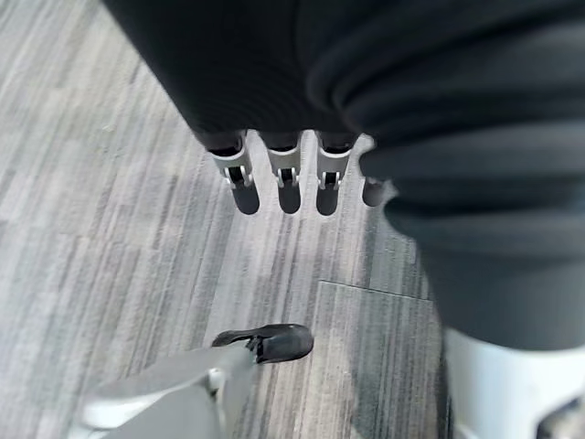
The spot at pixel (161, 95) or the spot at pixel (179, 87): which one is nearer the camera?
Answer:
the spot at pixel (179, 87)
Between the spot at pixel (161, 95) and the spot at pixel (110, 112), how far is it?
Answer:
4.2 inches
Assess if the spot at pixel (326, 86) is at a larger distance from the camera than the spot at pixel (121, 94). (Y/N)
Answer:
N
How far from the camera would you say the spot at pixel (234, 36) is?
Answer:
2.3 inches
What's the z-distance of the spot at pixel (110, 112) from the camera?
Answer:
22.3 inches
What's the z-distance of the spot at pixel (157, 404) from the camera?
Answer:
7.4 inches
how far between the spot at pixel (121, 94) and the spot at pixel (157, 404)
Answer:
24.5 inches
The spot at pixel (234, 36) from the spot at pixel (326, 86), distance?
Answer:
0.9 inches
